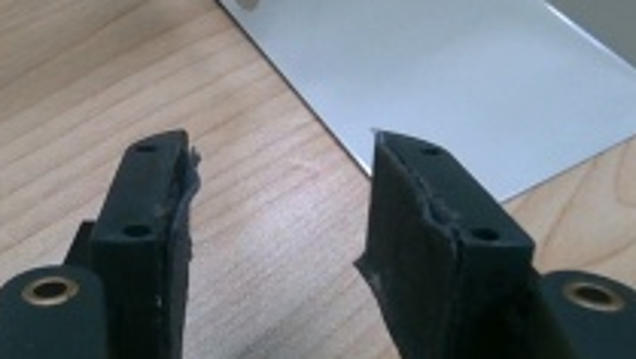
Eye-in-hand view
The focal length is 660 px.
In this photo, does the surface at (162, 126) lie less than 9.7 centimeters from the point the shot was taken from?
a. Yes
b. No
b. No
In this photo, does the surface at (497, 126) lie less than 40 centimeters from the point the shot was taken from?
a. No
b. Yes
b. Yes
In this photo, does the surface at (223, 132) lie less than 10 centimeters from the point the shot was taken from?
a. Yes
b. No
b. No
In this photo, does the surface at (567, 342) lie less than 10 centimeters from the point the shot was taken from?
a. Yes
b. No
a. Yes
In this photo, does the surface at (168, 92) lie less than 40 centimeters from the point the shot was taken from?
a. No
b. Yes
b. Yes
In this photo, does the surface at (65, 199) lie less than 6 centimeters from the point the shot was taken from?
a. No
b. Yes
a. No
